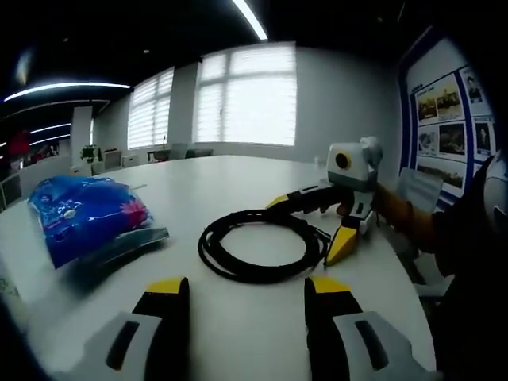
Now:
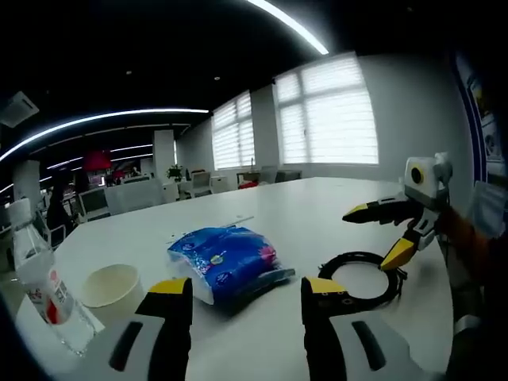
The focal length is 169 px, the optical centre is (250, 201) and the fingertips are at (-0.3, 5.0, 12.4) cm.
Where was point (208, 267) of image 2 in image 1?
[59, 222]
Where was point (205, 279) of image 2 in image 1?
[45, 234]
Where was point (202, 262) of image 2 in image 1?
[55, 216]
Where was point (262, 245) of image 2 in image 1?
[128, 199]
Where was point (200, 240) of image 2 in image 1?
[59, 191]
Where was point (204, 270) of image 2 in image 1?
[52, 225]
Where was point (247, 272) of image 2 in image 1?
[100, 229]
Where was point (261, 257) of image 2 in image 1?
[123, 212]
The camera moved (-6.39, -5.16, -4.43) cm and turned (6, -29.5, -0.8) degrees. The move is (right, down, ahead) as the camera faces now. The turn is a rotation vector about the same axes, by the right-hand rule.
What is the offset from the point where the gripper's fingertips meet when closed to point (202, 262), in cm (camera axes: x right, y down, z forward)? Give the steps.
Match in image 1: (55, 216)
Lens distortion: too large to triangulate
Estimated depth ≈ 18.8 cm
Right of the camera ≈ -5.7 cm
Down from the camera ≈ 7.3 cm
Offset = (right, down, depth) - fingertips = (-5.7, 7.3, 18.8) - (-0.3, 5.0, 12.4) = (-5.4, 2.3, 6.4) cm
Would closing now pinch that exact spot? no
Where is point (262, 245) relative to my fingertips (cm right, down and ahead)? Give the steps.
Match in image 1: (128, 199)
Lens distortion: too large to triangulate
Estimated depth ≈ 24.8 cm
Right of the camera = (x - centre x) × depth / focal length = (262 - 250) × 24.8 / 169 = 1.8 cm
Down from the camera = (y - centre y) × depth / focal length = (245 - 201) × 24.8 / 169 = 6.5 cm
Offset = (right, down, depth) - fingertips = (1.8, 6.5, 24.8) - (-0.3, 5.0, 12.4) = (2.1, 1.5, 12.4) cm
Would closing now pinch that exact spot? no
